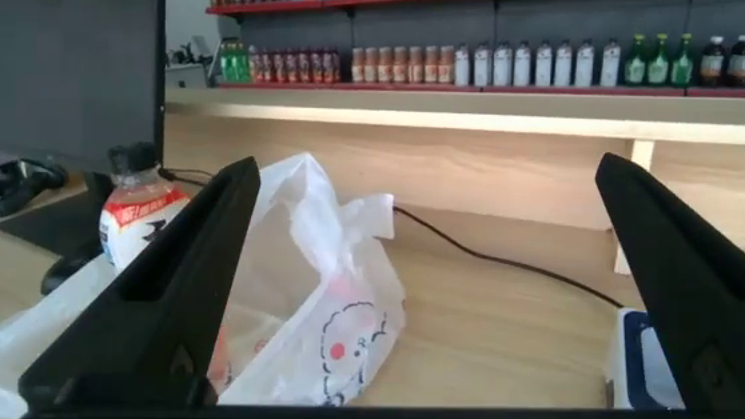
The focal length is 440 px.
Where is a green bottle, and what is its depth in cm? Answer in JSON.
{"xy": [684, 66], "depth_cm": 147.0}
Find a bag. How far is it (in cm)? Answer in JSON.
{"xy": [313, 319], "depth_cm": 34.7}
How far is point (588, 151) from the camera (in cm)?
53.5
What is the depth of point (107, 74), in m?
0.530
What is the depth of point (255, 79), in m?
2.021
